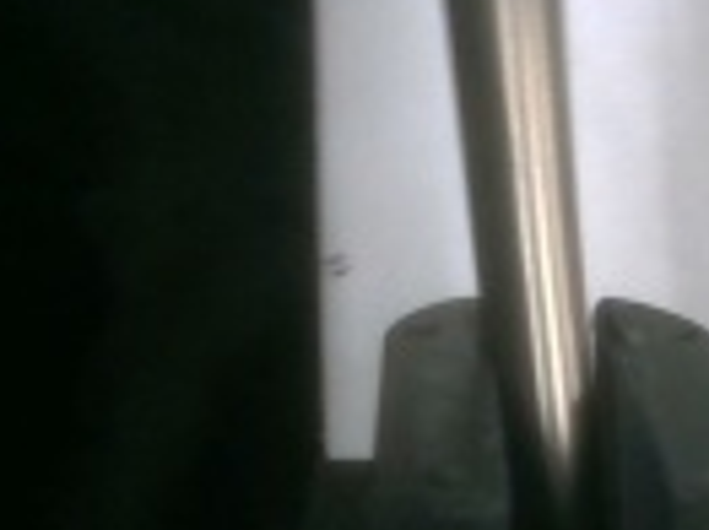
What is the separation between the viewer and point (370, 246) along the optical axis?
153 mm

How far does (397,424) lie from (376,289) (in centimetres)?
6.7

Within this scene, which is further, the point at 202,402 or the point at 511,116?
the point at 202,402

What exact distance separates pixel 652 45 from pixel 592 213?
25mm

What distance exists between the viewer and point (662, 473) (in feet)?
0.25

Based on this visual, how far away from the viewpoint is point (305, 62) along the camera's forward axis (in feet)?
0.53

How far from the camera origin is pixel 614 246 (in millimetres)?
151

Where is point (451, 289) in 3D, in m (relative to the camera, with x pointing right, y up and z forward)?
(0.013, -0.003, 0.150)

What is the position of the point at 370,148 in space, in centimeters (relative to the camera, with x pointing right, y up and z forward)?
(0.2, 1.5, 15.6)

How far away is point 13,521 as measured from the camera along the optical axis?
0.18 metres

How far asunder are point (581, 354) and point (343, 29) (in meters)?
0.08

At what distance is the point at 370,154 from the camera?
15.6 cm

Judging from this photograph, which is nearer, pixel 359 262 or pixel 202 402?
pixel 359 262

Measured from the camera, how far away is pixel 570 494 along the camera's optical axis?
0.09 m

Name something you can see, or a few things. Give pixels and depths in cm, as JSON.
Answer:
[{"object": "rod", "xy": [522, 121], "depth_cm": 8.7}]

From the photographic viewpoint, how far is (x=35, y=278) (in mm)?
193
